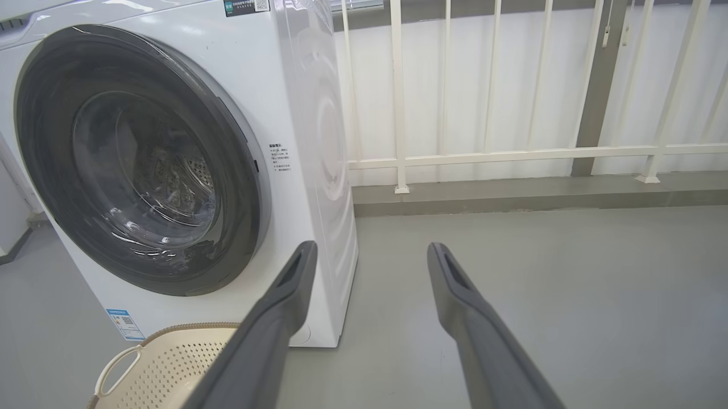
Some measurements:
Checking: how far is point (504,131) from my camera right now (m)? The depth is 1.228 metres.
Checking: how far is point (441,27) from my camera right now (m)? The depth is 1.094 metres.
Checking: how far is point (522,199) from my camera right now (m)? The depth is 1.184 metres.
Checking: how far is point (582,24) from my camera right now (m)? The depth is 1.047 metres.
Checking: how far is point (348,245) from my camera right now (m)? The depth is 0.803 metres.
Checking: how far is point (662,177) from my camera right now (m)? The depth is 1.180 metres.
